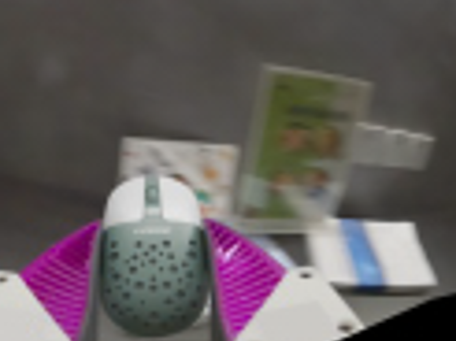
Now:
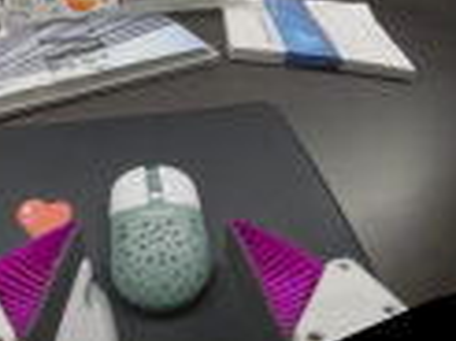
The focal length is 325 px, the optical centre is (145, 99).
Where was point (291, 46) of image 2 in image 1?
[358, 278]
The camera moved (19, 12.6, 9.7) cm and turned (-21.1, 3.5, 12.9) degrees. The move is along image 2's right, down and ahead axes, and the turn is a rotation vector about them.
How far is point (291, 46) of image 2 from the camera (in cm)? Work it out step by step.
In image 1: (358, 278)
Lens distortion: too large to triangulate
Estimated depth ~ 39.3 cm
